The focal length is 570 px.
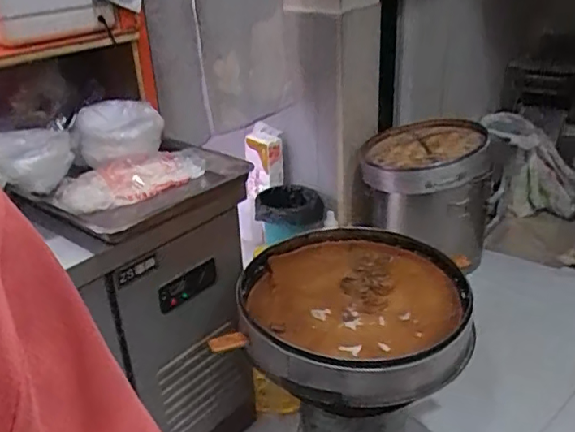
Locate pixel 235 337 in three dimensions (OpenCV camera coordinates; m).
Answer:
(-0.098, 0.232, 1.095)

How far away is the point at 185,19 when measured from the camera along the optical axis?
155.2 centimetres

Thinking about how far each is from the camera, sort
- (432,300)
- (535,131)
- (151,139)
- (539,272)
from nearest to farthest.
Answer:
(151,139) < (432,300) < (535,131) < (539,272)

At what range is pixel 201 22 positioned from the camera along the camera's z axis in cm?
154.4

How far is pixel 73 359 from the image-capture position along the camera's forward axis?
21.4 cm

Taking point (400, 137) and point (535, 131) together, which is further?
point (535, 131)

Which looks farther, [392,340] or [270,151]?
[270,151]

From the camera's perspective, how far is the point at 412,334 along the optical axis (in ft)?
3.60

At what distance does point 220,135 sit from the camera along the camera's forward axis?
68.63 inches

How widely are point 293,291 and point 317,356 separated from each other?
23.2cm

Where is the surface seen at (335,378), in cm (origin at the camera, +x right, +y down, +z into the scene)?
(8.3, 28.3, 99.8)

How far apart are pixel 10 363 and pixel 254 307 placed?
1.07 m

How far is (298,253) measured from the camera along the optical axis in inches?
51.26

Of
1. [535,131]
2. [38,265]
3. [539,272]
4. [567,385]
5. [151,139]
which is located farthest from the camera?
[539,272]

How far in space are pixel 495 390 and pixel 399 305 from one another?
1.848 feet

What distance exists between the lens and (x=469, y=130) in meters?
1.46

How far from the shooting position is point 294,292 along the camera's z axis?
48.12 inches

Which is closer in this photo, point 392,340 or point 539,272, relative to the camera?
point 392,340

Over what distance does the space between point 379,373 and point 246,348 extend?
25.7cm

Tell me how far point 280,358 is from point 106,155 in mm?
488

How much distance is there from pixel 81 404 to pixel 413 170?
4.654 feet

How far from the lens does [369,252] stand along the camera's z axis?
1.26 metres

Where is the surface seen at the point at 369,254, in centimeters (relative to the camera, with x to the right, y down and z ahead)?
(18.0, 8.4, 125.6)
